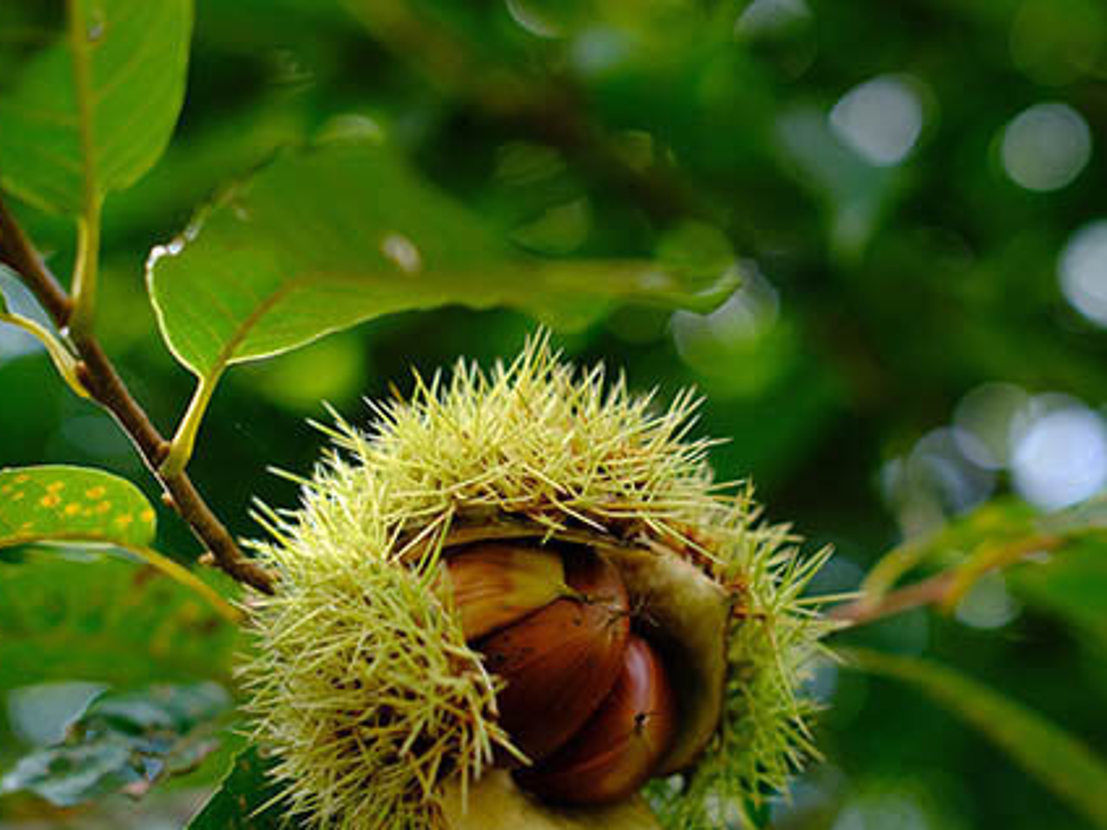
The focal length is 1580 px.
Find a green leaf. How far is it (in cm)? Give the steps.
Position in the image: (364, 262)
Opposite edges: (150, 262), (714, 272)
Apparent size = sqrt((714 - 150)**2 + (272 - 262)**2) = 564 px
Real size ~ 6.3 cm
Distance from the camera = focal length * real size / apparent size = 1580 * 6.3 / 564 = 17.6 cm
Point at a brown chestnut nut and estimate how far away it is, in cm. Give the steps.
Position in the image: (562, 656)
Opposite edges: (518, 747), (607, 562)
Apparent size = sqrt((607 - 518)**2 + (747 - 562)**2) = 205 px
Real size ~ 2.7 cm
Distance from the camera = focal length * real size / apparent size = 1580 * 2.7 / 205 = 20.8 cm
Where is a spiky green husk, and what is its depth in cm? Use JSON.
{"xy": [434, 692], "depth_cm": 19.8}
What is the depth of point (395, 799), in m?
0.20
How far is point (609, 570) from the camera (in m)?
0.22
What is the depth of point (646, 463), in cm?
22.4
